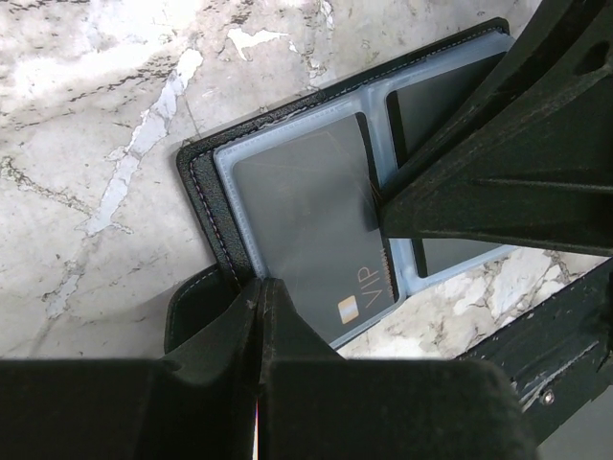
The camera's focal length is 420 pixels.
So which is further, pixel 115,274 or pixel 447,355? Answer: It's pixel 447,355.
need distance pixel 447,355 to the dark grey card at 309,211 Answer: Just about 13.6 cm.
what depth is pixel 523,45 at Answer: Looks like 14.2 cm.
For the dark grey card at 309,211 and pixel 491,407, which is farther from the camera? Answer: The dark grey card at 309,211, it's more distant.
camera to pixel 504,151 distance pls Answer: Close to 13.9 cm.
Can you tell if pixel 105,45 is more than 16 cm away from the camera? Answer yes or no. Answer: no
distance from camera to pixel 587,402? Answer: Roughly 35.7 cm.
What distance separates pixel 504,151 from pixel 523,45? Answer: Just about 3.7 cm.
